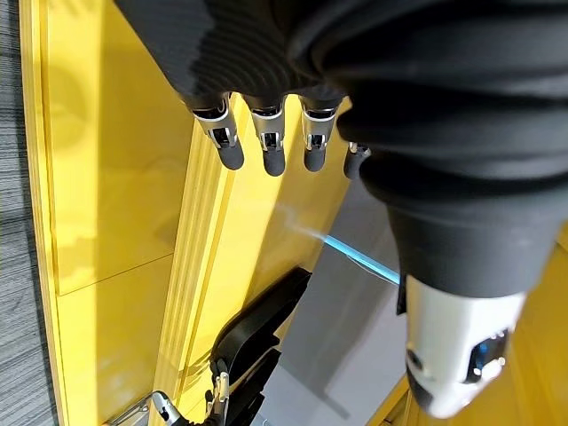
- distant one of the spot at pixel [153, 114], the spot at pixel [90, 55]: the spot at pixel [153, 114]
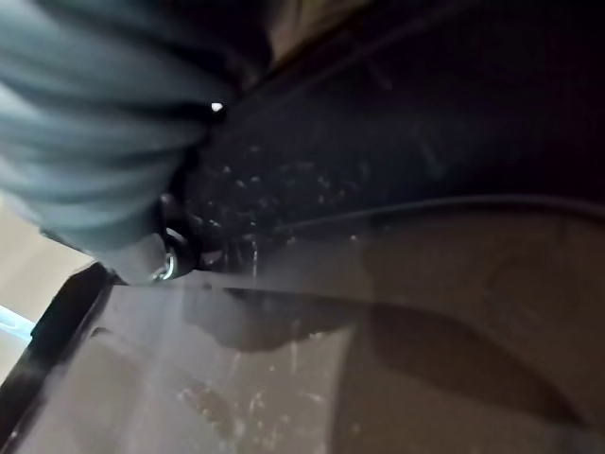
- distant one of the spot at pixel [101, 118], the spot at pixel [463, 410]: the spot at pixel [463, 410]
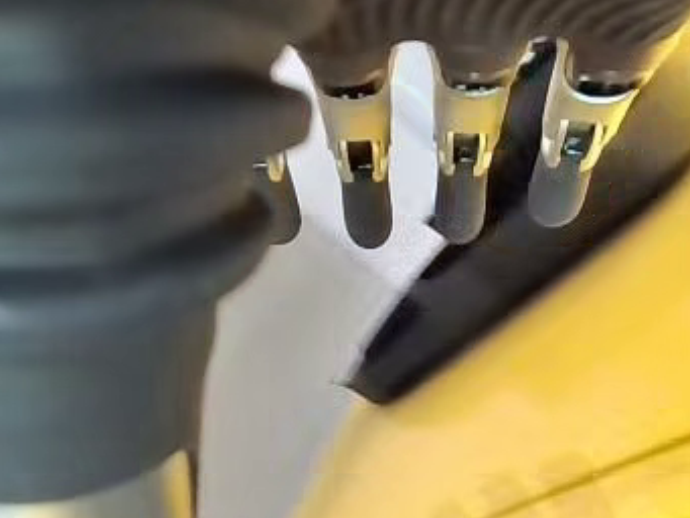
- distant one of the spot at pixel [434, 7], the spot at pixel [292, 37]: the spot at pixel [434, 7]
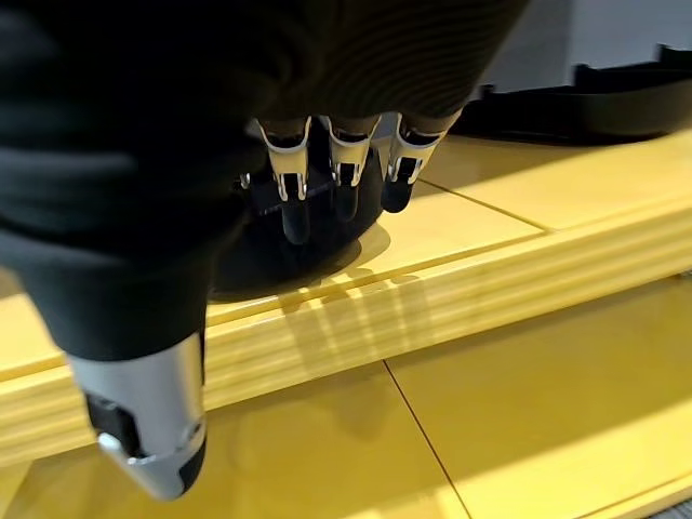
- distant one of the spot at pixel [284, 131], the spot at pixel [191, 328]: the spot at pixel [284, 131]
